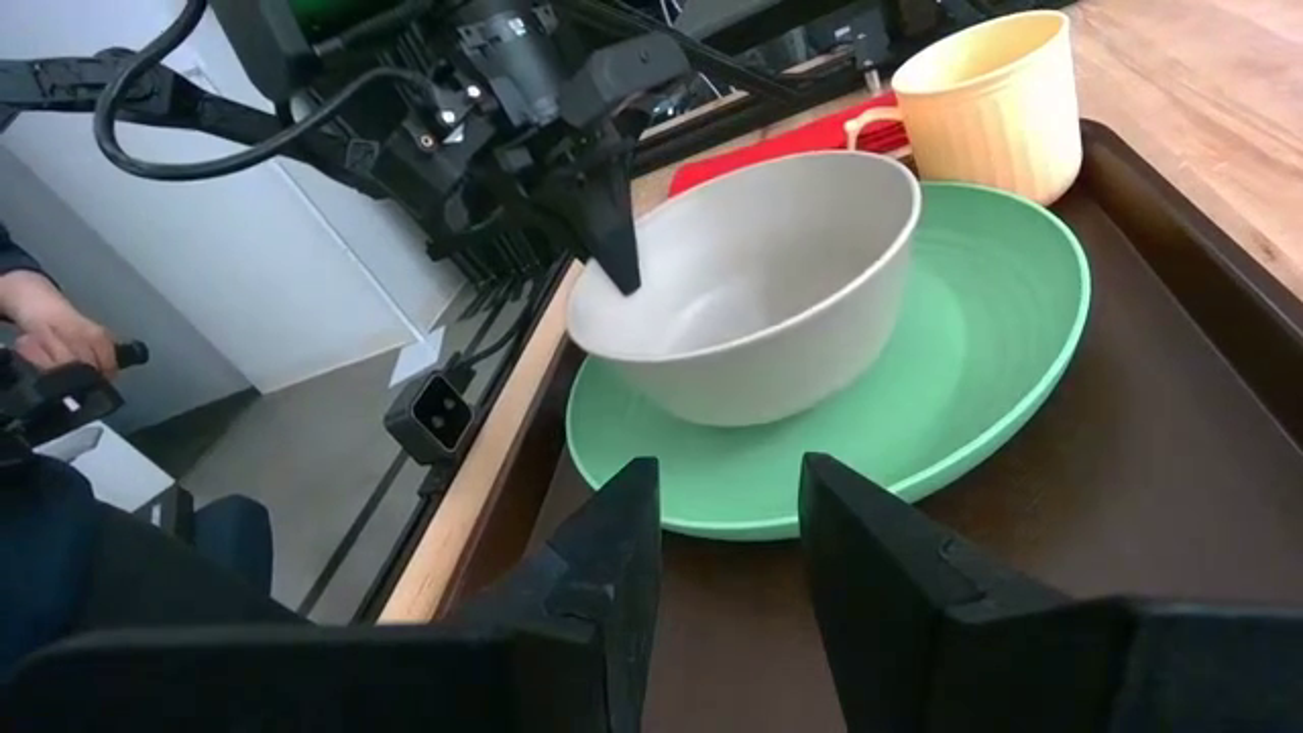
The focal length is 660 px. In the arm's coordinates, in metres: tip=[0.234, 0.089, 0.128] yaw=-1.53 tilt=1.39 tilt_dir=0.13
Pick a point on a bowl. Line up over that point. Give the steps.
Bowl: pixel (754, 286)
Spot straight below the gripper: below the image
Offset right in the image ≈ -0.003 m
Offset up in the image ≈ 0.266 m
Image right, in the arm's axes = (cos(yaw), sin(yaw)) = (cos(-1.53), sin(-1.53)) = (0.041, -0.999)
Image up, in the arm's axes = (-sin(yaw), cos(yaw)) = (0.999, 0.041)
Move = offset right · image right + offset up · image up = -0.003 · (0.041, -0.999) + 0.266 · (0.999, 0.041) = (0.266, 0.014) m
New position = tip + move = (0.234, 0.089) + (0.266, 0.014) = (0.500, 0.103) m
Length of the move = √(0.266² + 0.014²) = 0.266 m
Lined up before moving (within 0.02 m)? 0.266 ≥ 0.02, so no
